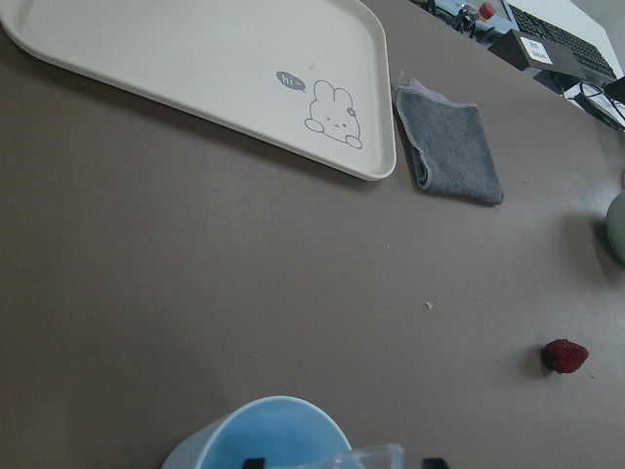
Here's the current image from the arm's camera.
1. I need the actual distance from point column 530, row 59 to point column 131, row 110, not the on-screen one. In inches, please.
29.3 in
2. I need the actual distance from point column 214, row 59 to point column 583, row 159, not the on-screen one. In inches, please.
22.3 in
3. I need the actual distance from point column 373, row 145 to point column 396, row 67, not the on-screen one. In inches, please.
5.0 in
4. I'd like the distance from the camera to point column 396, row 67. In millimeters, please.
490 mm
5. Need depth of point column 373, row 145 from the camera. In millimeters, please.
417 mm
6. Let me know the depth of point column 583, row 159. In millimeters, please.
665 mm
